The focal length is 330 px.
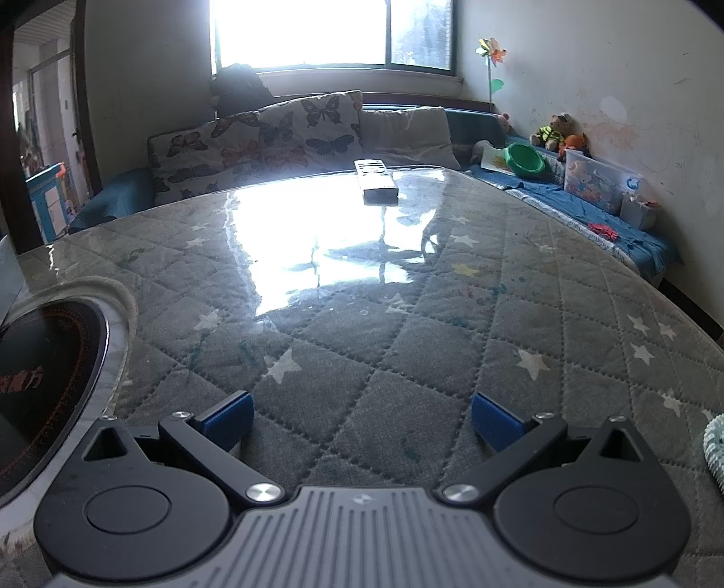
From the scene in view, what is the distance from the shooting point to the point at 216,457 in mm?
66

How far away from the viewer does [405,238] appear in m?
0.287

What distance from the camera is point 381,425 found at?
0.138 metres

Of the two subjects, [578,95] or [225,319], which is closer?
[225,319]

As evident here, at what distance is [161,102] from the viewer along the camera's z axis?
1.348 m

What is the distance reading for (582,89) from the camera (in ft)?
4.430

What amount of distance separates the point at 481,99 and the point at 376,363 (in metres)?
2.688

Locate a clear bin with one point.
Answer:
(597, 181)

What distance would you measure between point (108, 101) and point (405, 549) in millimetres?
2166

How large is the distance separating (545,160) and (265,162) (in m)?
1.531

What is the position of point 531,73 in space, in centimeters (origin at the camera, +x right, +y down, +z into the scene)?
(114.4, -157.9, 161.2)

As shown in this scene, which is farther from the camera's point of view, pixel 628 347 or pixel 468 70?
pixel 468 70

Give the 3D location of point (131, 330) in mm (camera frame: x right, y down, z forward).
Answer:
(-160, 14, 195)

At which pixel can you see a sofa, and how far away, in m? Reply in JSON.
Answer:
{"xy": [290, 131], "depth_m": 1.519}

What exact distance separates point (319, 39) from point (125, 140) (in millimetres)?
1773

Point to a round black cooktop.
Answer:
(41, 385)

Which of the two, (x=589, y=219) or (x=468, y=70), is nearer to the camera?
(x=589, y=219)

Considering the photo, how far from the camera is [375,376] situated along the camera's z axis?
161mm

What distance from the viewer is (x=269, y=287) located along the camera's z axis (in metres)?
0.228

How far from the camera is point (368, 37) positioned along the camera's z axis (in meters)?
2.224

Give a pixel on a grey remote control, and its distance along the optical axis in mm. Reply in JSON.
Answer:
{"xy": [377, 180], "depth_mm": 401}
